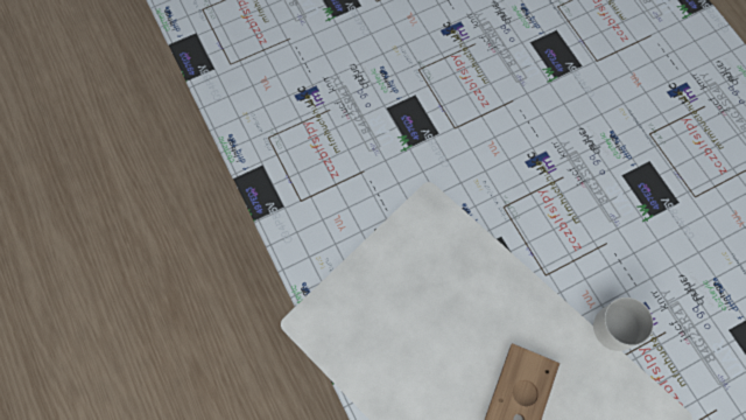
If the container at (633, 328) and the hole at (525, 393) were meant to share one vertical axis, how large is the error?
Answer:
Approx. 150 mm
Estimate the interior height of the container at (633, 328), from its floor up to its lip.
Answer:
Approx. 44 mm
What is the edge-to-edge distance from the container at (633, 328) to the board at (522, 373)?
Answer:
Approx. 62 mm
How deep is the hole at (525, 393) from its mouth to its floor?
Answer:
Approx. 7 mm
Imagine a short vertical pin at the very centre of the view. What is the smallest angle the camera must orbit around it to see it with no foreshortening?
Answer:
Approx. 70 deg
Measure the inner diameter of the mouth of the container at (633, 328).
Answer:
Approx. 57 mm
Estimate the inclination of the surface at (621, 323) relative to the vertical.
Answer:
Approx. 90 deg
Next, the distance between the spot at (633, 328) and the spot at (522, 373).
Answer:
Approx. 159 mm
